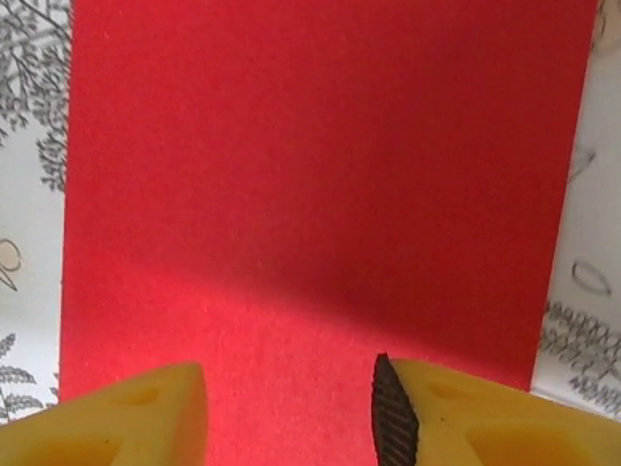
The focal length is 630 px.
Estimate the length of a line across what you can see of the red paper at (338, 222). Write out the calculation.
Physical span ≈ 9.5 cm
Edges: (67, 212), (555, 230)
Span in the image = √((555 - 67)² + (230 - 212)²) = 488 px
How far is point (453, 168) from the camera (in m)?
0.105
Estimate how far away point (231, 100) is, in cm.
11.7
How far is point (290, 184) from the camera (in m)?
0.115
